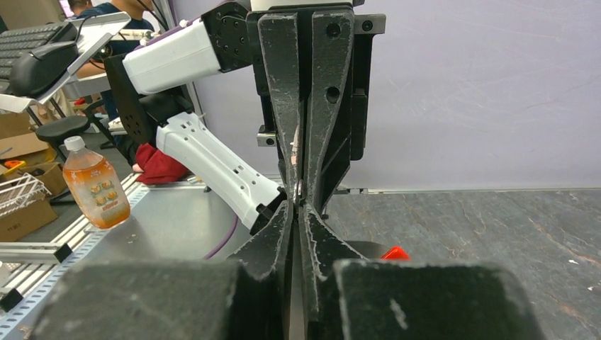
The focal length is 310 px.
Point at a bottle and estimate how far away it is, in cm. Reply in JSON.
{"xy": [88, 171], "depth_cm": 59.3}
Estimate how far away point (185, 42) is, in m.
0.325
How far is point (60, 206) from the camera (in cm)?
232.2
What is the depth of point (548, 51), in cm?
54.3
